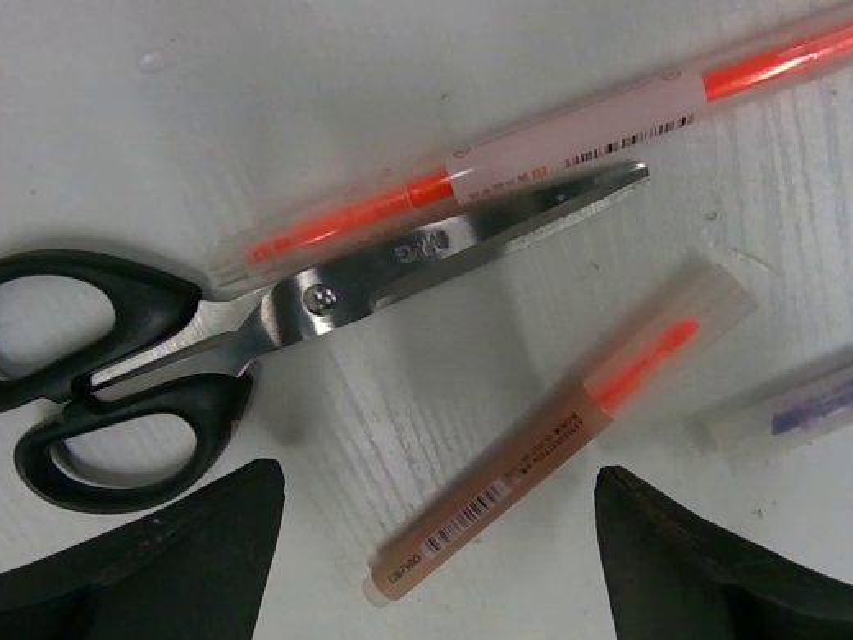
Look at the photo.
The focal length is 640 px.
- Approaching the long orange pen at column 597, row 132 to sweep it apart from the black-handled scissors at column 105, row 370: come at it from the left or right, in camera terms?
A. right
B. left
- B. left
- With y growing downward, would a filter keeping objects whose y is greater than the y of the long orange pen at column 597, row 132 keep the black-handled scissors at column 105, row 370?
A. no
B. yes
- B. yes
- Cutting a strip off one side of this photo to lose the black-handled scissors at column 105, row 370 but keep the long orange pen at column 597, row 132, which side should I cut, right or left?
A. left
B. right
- A. left
